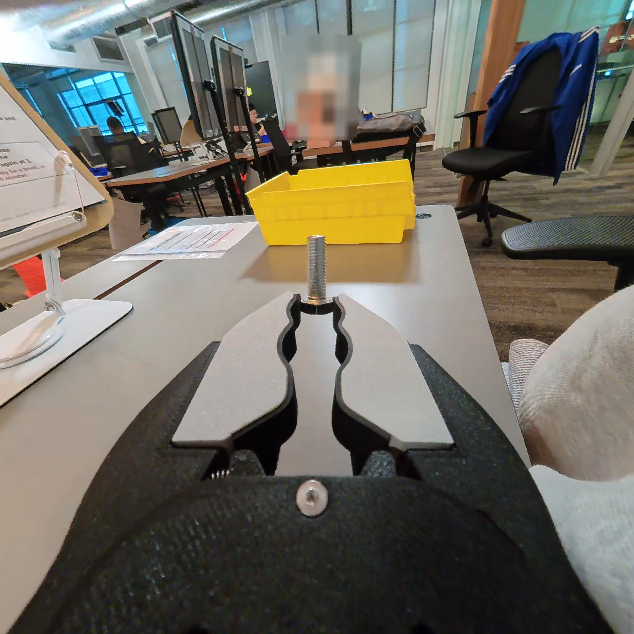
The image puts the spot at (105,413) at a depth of 25.3 cm.
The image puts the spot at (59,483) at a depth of 20.5 cm.
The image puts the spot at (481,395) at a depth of 21.5 cm.
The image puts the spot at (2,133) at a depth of 29.2 cm.
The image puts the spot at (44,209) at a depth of 30.2 cm.
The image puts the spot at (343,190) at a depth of 42.9 cm.
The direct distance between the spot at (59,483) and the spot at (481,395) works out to 33.7 cm.
